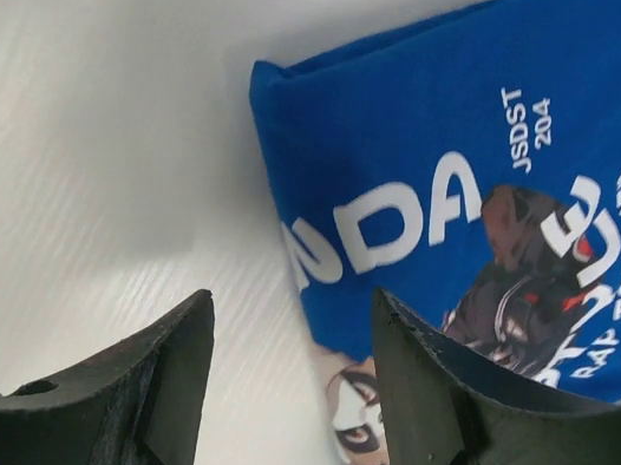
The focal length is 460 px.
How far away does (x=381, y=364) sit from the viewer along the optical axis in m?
0.130

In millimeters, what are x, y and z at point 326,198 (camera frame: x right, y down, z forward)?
(5, -11, 154)

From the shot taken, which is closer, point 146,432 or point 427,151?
point 146,432

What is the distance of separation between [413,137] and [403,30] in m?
0.039

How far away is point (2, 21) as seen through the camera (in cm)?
11.9

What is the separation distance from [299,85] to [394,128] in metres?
0.035

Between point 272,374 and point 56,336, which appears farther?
point 272,374

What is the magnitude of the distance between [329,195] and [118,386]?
0.314 ft

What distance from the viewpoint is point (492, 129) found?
169mm

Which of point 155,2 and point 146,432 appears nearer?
point 146,432

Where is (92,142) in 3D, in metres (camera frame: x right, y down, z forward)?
(-0.066, -0.027, 0.138)

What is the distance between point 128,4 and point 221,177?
0.058 m

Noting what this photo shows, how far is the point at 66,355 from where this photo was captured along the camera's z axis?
16.1 centimetres

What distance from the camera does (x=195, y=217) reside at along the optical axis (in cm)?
16.1

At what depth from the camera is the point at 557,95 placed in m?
0.174

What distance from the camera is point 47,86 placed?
12.8cm

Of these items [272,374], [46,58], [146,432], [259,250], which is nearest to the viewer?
[146,432]

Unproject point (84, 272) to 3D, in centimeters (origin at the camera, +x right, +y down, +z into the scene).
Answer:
(-7.5, 1.3, 15.2)

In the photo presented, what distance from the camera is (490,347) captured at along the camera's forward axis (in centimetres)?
20.6

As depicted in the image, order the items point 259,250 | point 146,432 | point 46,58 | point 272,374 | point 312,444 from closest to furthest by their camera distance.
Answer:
point 146,432
point 46,58
point 259,250
point 272,374
point 312,444

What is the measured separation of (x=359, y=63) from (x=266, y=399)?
0.483 feet

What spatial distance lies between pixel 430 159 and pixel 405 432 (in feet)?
0.307

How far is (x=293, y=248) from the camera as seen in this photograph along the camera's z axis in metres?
0.167
